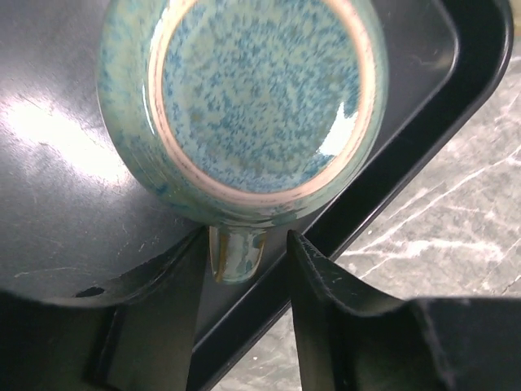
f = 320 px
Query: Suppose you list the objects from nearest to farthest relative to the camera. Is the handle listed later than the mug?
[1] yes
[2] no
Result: 1
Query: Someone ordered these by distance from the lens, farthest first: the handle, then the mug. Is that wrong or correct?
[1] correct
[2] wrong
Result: 1
